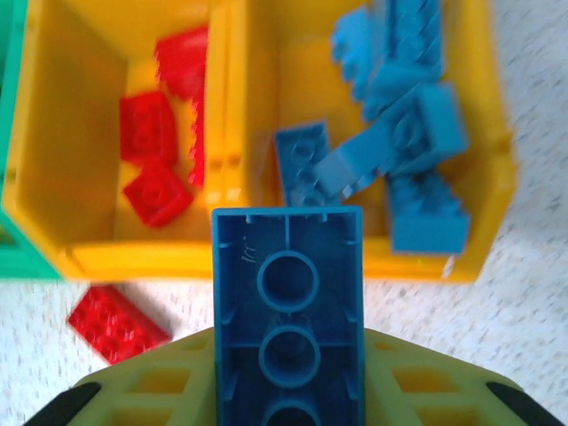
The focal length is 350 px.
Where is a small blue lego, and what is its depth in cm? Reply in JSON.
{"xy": [303, 145], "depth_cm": 20.8}
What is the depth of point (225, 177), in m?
0.157
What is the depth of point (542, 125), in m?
0.210
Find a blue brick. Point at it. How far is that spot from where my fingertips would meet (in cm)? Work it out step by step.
Where the fingertips would meet: pixel (290, 345), depth ≈ 9.3 cm
Blue brick: pixel (288, 266), depth ≈ 7.8 cm
Forward = object depth − fingertip depth = 7.8 − 9.3 = -1.5 cm
Right of the fingertips ≈ -0.1 cm
Down from the fingertips ≈ -2.3 cm
Straight-line distance = √(forward² + right² + down²) = √((-1.5)² + (-0.1)² + (-2.3)²) = 2.7 cm
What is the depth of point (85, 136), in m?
0.221
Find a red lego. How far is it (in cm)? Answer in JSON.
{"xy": [113, 326], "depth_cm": 22.2}
